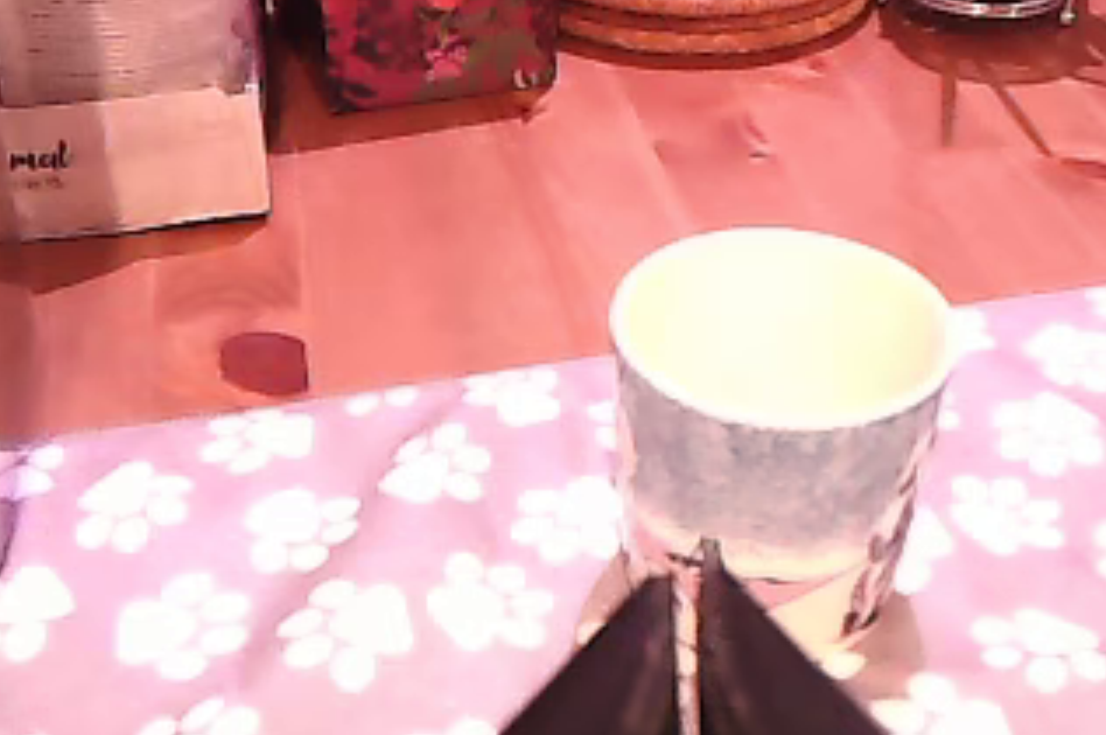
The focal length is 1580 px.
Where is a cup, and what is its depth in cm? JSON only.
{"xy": [785, 355], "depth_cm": 42.0}
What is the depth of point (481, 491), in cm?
43.5
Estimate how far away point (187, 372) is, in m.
0.48
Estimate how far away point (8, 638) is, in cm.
38.6
